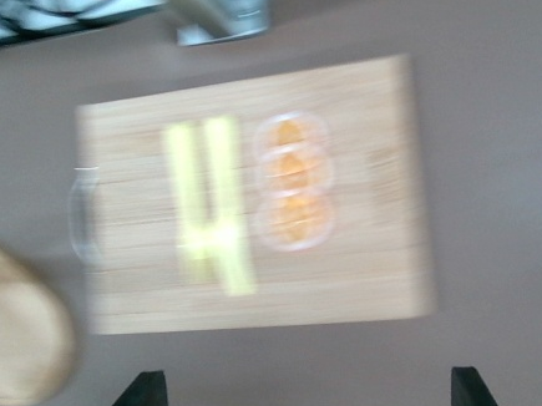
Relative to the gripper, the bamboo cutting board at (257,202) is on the left.
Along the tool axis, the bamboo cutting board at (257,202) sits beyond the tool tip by 30.1 centimetres.
